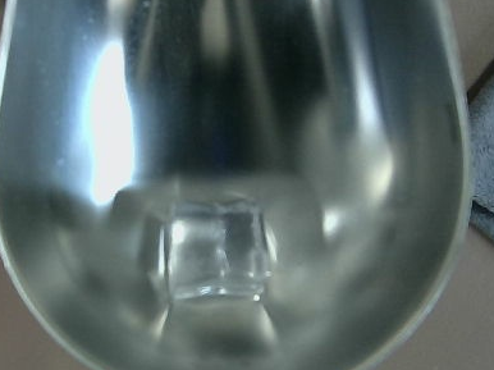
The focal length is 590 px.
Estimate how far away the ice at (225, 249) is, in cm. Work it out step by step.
Physical size ≈ 2.6 cm
Edges: (161, 251), (266, 249)
Size in the image = √((266 - 161)² + (251 - 249)²) = 105 px
Depth = focal length × physical size / size in the image = 590 × 2.6 / 105 = 14.6 cm
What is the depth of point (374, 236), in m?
0.148
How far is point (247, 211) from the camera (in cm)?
14.9
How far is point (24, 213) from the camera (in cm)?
13.9
